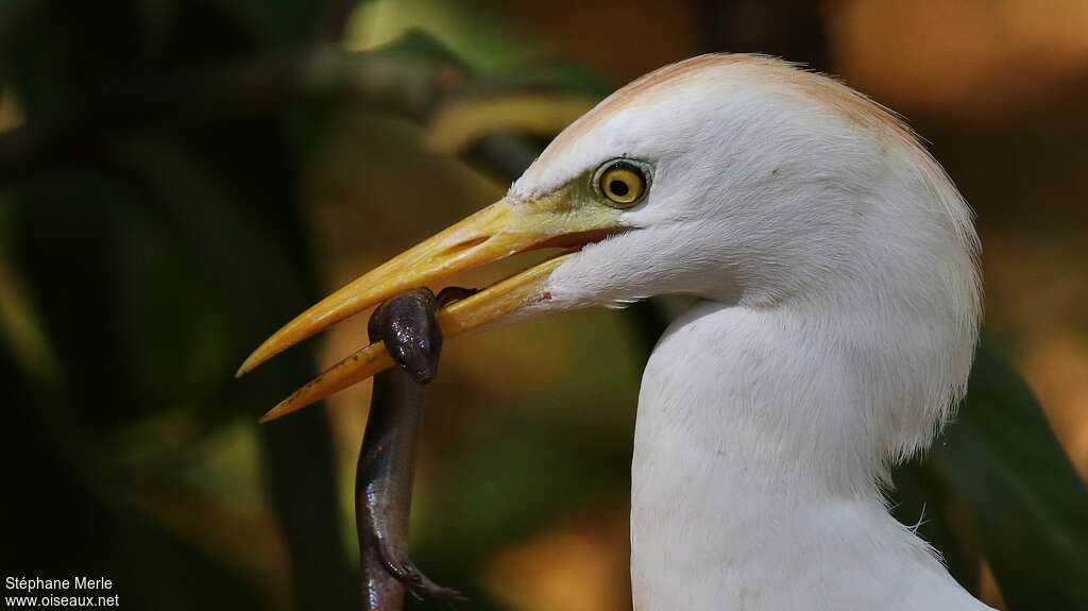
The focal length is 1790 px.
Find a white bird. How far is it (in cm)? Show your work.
Pixel: (757, 337)
Endpoints: (577, 125), (973, 609)
Size in pixels = √((973 - 577)² + (609 - 125)²) = 625 px
True size ≈ 10.4 cm
Distance from the camera = focal length × true size / size in pixels = 1790 × 10.4 / 625 = 29.8 cm
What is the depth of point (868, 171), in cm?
29.3
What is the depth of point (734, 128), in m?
0.292
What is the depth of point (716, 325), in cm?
30.1
